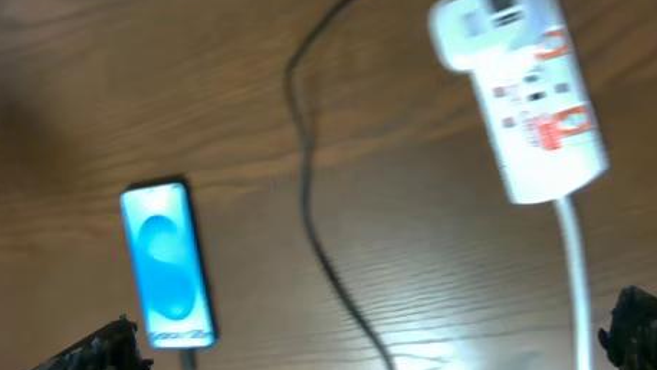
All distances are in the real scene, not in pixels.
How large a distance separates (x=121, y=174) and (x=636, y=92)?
443 mm

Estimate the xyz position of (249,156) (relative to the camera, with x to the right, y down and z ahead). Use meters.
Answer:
(-0.068, -0.025, 0.413)

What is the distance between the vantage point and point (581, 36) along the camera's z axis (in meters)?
0.314

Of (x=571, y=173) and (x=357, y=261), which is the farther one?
(x=357, y=261)

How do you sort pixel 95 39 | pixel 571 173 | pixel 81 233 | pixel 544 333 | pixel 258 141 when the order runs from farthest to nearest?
1. pixel 81 233
2. pixel 95 39
3. pixel 258 141
4. pixel 544 333
5. pixel 571 173

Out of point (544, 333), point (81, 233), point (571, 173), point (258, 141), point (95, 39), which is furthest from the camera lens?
point (81, 233)

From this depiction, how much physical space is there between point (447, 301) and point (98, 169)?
35.3 centimetres

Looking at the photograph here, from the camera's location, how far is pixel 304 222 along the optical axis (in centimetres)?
40.3

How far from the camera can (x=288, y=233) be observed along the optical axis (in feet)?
1.343

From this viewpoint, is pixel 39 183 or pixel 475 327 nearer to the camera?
pixel 475 327

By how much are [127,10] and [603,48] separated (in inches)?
15.88

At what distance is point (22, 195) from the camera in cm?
50.8

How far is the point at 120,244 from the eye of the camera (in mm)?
472

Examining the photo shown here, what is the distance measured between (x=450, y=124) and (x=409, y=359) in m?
0.195

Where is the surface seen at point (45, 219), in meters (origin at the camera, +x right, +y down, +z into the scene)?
(-0.293, 0.036, 0.502)

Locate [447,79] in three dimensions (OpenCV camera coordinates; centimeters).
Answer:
(9.1, -8.0, 34.8)

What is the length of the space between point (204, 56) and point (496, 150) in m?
0.261

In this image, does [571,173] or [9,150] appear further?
[9,150]

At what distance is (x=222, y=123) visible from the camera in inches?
16.46

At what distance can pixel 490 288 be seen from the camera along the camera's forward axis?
13.99 inches

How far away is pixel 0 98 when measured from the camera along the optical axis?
502 millimetres

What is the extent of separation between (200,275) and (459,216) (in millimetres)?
240

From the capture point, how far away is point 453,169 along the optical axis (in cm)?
35.4
